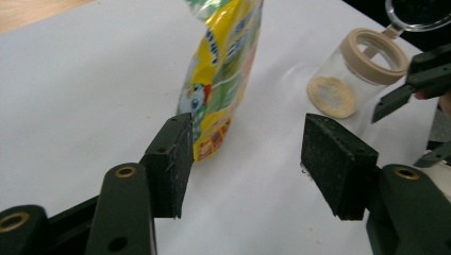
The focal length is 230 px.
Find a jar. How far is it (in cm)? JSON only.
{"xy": [365, 66], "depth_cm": 25.4}
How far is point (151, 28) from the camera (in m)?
0.328
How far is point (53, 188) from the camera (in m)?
0.203
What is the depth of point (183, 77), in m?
0.299
